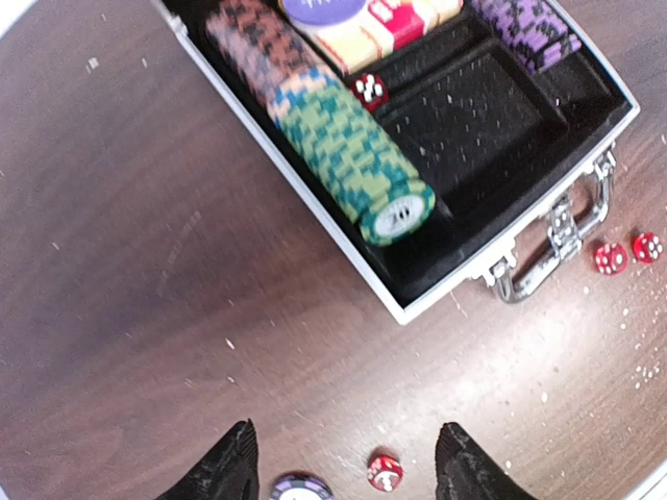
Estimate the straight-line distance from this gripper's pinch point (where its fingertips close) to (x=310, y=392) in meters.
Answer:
0.100

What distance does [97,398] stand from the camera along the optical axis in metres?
0.193

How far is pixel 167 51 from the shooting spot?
0.194 metres

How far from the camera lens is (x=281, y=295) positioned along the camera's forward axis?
190 millimetres

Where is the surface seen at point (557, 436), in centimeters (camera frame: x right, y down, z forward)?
(14.4, 11.9, 18.5)

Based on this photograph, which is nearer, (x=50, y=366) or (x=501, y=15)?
(x=501, y=15)

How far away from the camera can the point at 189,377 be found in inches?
7.52

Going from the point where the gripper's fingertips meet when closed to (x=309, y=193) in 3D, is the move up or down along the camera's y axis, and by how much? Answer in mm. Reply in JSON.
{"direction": "up", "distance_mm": 83}

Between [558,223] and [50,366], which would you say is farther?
[50,366]

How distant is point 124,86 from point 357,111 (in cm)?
17.5

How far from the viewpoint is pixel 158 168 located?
0.193m

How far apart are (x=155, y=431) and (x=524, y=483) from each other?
0.252 m

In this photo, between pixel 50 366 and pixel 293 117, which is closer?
pixel 293 117

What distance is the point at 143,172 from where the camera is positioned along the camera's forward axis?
19.3cm

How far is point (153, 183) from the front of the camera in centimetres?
19.3

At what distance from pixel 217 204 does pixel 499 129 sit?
0.170m

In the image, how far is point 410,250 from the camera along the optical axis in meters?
0.172

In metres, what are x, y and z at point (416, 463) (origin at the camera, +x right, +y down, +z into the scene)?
(0.045, 0.124, 0.187)

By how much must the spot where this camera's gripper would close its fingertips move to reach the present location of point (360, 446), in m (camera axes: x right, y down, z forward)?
(0.009, 0.057, 0.095)

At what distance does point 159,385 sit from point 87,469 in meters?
0.123

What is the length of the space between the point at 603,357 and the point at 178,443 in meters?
0.287

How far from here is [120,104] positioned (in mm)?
194

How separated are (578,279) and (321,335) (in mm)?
162

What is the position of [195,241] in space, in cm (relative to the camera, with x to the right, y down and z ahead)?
(-8.5, -1.1, 19.1)

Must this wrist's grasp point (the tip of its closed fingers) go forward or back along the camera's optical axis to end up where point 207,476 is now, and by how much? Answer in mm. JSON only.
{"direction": "back", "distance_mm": 31}
